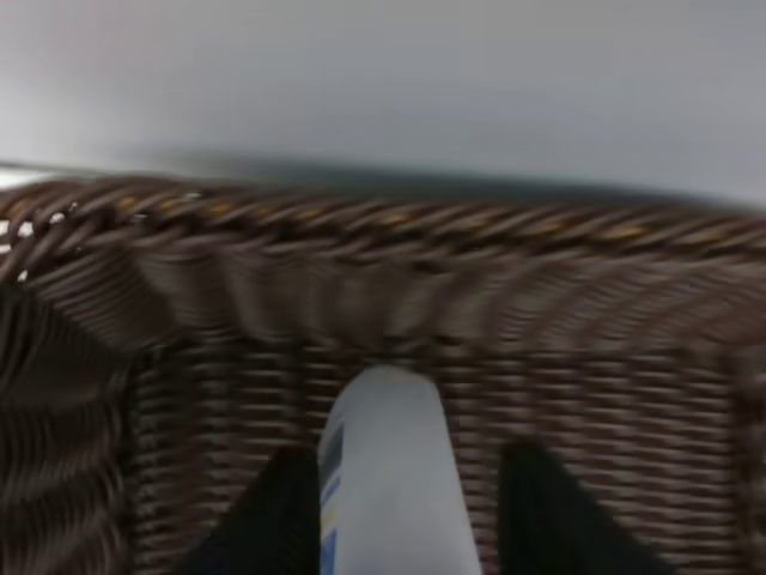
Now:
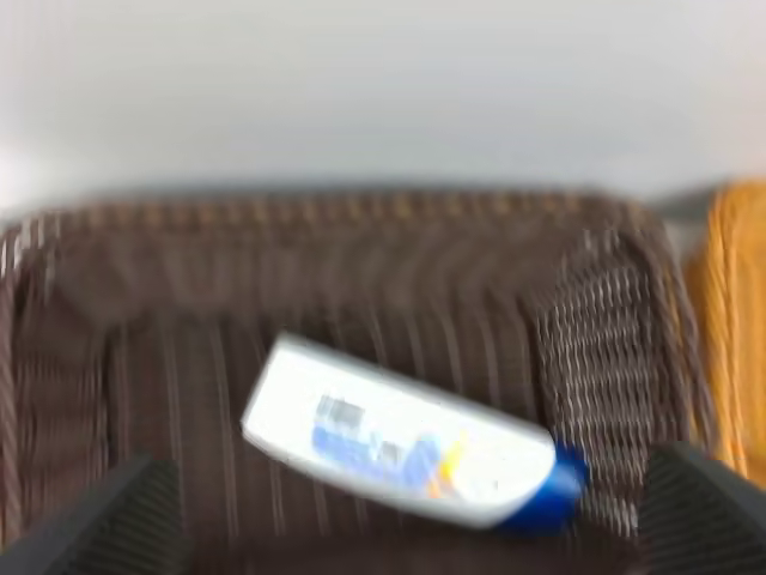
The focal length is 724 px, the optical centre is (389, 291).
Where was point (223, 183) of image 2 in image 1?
[329, 156]
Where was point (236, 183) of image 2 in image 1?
[349, 158]
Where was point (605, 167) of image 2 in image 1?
out of view
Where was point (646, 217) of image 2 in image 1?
out of view
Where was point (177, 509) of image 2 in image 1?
on the gripper
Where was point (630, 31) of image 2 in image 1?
out of view
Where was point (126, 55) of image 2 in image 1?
out of view
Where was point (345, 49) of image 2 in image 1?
out of view
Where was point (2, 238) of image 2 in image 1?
out of view
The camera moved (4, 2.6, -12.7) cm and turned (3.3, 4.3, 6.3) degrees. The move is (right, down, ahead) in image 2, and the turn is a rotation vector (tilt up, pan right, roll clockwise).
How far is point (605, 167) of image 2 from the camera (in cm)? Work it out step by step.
In image 1: out of view, so can't triangulate
Estimated depth ≈ 39.0 cm
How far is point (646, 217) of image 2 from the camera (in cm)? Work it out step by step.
In image 1: out of view, so can't triangulate
Estimated depth ≈ 37.8 cm
